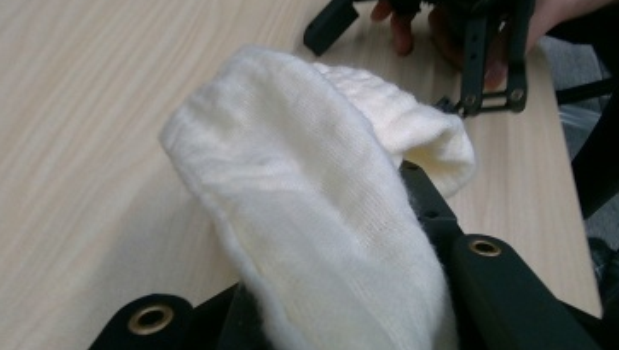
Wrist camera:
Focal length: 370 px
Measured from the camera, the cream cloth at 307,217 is 8 centimeters away.
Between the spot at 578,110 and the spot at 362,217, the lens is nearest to the spot at 362,217.
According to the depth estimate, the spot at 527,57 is 30 centimeters from the camera.
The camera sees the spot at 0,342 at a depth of 15 centimeters.
